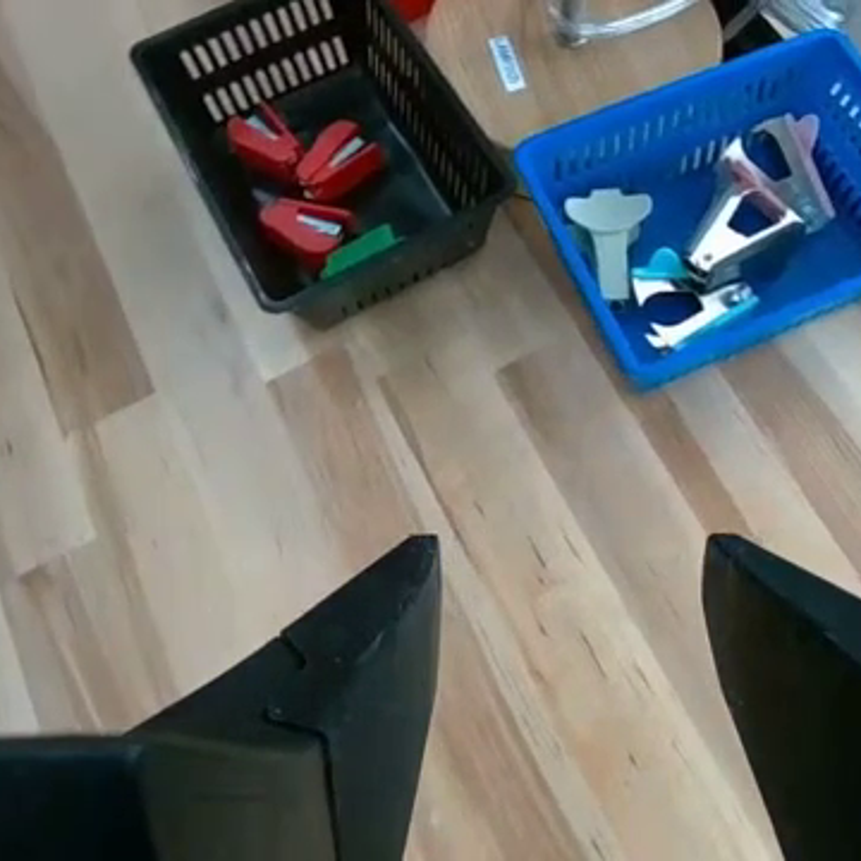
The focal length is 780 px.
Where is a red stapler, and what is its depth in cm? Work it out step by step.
Location: (343, 159)
Edges: (307, 194), (363, 139)
Size in the image = sqrt((363 - 307)^2 + (194 - 139)^2) = 78 px
Actual size ≈ 3.8 cm
Depth = focal length * actual size / size in the image = 780 * 3.8 / 78 = 38.0 cm
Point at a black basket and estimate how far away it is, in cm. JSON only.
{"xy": [321, 58], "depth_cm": 37.8}
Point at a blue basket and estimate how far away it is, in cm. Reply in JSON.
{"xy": [646, 144], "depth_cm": 33.9}
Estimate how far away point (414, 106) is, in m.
0.35
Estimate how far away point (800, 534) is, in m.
0.31
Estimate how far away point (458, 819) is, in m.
0.28
